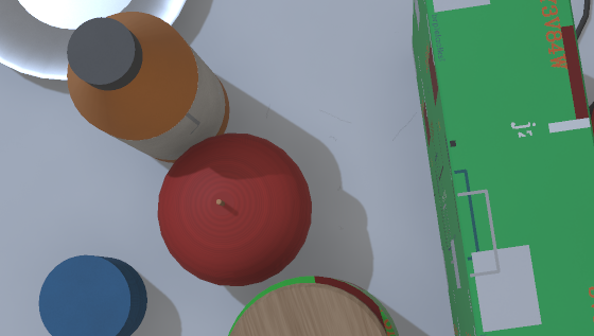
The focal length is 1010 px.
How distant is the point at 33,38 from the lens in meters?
0.593

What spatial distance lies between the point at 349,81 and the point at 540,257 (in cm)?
23.7

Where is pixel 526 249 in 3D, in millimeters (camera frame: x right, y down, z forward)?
(84, 30, 367)

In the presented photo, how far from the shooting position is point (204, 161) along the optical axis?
0.513 m

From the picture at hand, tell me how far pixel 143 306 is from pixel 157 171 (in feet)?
0.255

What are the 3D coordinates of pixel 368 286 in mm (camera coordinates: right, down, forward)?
(40, 67, 565)

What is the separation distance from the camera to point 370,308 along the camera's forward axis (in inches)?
18.87

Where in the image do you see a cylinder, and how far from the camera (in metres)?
(92,301), 0.545 metres

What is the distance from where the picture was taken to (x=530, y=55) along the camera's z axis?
37.6 cm

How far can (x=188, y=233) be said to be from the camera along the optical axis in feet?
1.669

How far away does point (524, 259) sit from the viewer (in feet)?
1.203

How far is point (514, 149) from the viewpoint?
372 mm

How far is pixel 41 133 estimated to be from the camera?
0.596 m
